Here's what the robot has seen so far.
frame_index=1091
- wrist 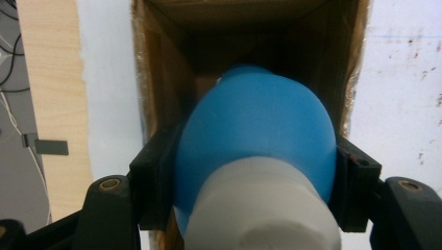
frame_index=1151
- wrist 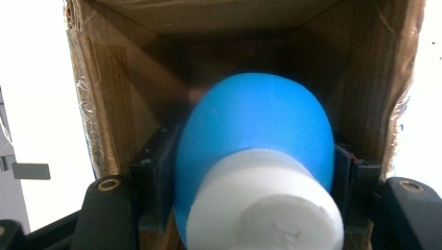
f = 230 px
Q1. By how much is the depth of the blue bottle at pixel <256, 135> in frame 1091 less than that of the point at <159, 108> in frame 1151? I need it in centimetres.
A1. 5.0 cm

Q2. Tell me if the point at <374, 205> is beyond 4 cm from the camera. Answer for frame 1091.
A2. yep

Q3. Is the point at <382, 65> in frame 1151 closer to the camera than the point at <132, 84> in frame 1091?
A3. yep

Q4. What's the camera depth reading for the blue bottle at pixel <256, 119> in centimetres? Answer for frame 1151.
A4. 7.2 cm

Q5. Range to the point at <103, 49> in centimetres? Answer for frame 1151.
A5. 7.6 cm

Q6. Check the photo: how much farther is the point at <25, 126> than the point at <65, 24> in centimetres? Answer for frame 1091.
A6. 74.2 cm

